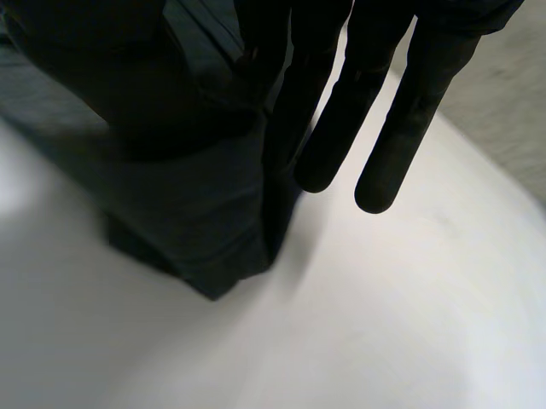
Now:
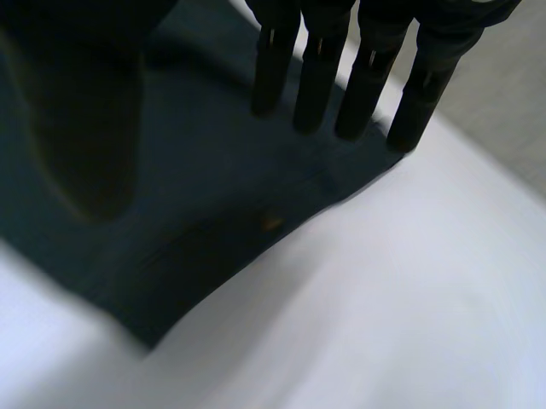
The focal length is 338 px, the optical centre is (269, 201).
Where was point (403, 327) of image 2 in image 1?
[385, 245]
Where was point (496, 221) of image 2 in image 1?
[445, 154]
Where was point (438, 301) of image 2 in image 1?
[413, 220]
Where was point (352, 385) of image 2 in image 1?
[339, 312]
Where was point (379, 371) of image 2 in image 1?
[366, 295]
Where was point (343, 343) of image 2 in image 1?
[322, 263]
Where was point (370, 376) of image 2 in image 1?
[357, 300]
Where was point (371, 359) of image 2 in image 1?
[356, 280]
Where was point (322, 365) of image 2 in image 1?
[300, 290]
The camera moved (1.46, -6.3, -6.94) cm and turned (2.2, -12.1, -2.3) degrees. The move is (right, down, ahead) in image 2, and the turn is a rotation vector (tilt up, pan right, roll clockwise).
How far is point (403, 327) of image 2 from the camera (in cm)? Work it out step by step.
Match in image 1: (385, 245)
Lens distortion: small
With the camera's turn undone = (385, 245) rotated by (-2.2, 12.1, 2.3) degrees = (471, 270)
Disparity in x = 471 - 403 = 68 px
Pixels from centre = 471 - 269 = 202 px
Depth = (focal length * move right - pixels from centre * move ahead) / disparity = (338 * 1.46 - 202 * (-6.94)) / 68 = (493.48 - (-1401.88)) / 68 = 1895.36 / 68 = 27.9 cm
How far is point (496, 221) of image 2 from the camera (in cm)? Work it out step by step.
Match in image 1: (445, 154)
Lens distortion: small
With the camera's turn undone = (445, 154) rotated by (-2.2, 12.1, 2.3) degrees = (549, 171)
Disparity in x = 549 - 496 = 53 px
Pixels from centre = 549 - 269 = 280 px
Depth = (focal length * move right - pixels from centre * move ahead) / disparity = (338 * 1.46 - 280 * (-6.94)) / 53 = (493.48 - (-1943.2)) / 53 = 2436.68 / 53 = 46.0 cm
